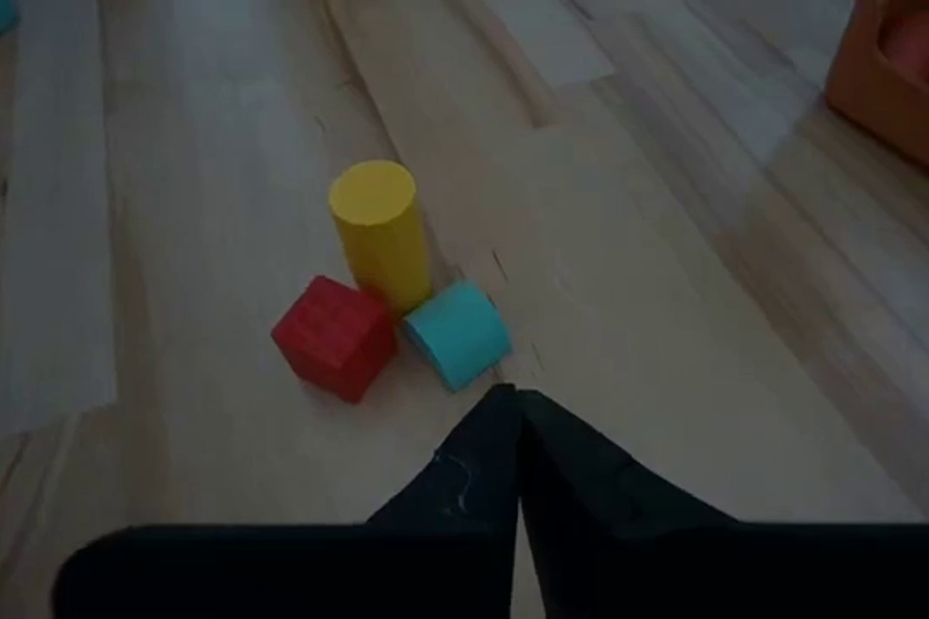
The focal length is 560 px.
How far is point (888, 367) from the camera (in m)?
0.216
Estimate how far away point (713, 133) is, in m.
0.287
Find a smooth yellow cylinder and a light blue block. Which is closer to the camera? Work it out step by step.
Smooth yellow cylinder: pixel (372, 195), depth ≈ 18.6 cm
Light blue block: pixel (456, 332), depth ≈ 20.7 cm
Compare the depths: 18.6 < 20.7
Closer: smooth yellow cylinder
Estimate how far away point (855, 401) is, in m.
0.209
